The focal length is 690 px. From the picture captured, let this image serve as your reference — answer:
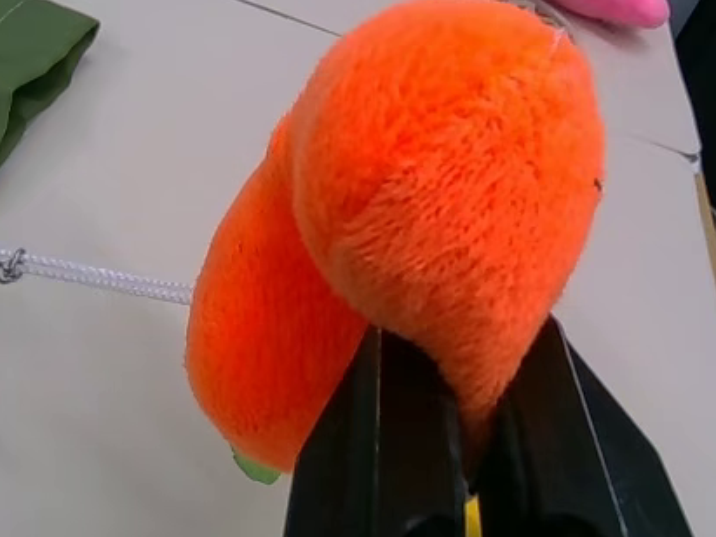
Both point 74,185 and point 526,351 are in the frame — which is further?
point 74,185

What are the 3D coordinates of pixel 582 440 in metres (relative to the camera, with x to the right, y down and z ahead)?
(0.021, 0.016, 0.063)

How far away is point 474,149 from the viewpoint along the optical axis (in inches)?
2.45

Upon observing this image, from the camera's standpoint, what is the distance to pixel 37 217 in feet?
0.812

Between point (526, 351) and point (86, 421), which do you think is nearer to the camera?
point (526, 351)

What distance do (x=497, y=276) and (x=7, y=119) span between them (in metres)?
0.257

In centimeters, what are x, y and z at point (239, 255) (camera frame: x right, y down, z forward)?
(-1.7, -0.2, 10.1)

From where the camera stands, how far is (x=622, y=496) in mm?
61

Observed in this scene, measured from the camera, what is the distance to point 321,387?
0.097 metres

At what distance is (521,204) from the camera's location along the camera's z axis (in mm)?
64

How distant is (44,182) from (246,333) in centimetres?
19.3

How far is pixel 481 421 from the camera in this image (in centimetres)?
6.9

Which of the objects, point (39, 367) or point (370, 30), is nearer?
point (370, 30)

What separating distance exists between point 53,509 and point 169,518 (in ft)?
0.102

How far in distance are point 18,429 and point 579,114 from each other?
0.192 m

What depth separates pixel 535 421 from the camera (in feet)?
0.209

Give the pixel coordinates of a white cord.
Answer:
(96, 279)

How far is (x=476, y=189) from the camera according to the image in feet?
0.206
